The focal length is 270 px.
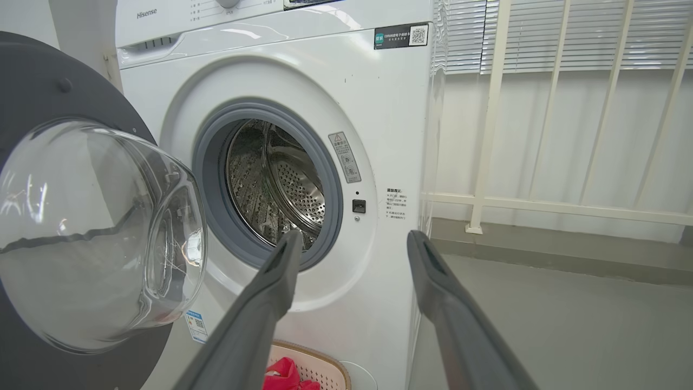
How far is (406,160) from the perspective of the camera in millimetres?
374

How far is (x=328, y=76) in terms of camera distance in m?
0.374

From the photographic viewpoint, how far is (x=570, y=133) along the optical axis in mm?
1127

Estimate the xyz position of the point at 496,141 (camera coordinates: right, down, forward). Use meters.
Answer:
(0.708, -0.370, 1.246)

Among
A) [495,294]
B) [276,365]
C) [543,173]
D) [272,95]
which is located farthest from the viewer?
[543,173]

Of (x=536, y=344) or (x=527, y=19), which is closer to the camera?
(x=536, y=344)

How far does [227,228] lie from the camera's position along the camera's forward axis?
607mm

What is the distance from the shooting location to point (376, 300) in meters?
0.474

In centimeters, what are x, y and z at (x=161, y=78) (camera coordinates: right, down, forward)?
(-34.7, -26.3, 48.1)

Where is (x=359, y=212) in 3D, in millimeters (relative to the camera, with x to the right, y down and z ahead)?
(20, -11, 446)

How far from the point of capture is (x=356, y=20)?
33.9 centimetres

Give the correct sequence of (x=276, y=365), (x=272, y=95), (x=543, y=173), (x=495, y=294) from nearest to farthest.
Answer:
(x=272, y=95) → (x=276, y=365) → (x=495, y=294) → (x=543, y=173)

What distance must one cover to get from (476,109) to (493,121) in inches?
6.57

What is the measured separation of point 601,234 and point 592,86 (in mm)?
668

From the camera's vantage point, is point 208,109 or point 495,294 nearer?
point 208,109

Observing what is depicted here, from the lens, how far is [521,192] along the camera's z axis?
126.9 cm

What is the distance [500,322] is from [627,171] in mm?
921

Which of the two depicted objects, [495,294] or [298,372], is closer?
[298,372]

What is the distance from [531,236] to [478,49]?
88.4cm

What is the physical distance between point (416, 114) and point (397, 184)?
9.9 cm

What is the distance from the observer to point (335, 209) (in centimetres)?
46.0

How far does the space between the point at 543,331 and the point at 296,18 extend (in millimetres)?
1020

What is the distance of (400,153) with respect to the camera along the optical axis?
1.224 ft
